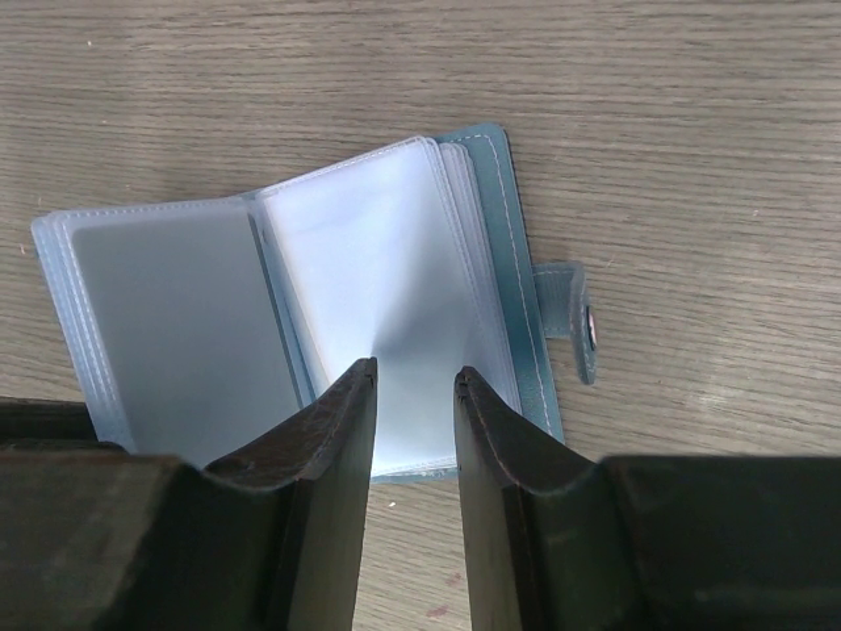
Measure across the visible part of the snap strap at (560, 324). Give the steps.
Actual size ~ 1.4 cm
Edge pixels: (543, 327), (592, 319)
Size in the image = sqrt((592 - 543)**2 + (327 - 319)**2) = 50 px
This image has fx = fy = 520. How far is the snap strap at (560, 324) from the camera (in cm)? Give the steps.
Distance from the camera = focal length * actual size / size in the image = 520 * 1.4 / 50 = 14.6 cm
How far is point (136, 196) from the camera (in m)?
0.183
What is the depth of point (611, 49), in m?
0.132
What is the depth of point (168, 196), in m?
0.179
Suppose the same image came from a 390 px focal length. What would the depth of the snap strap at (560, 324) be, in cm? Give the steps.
Distance from the camera = focal length * actual size / size in the image = 390 * 1.4 / 50 = 10.9 cm
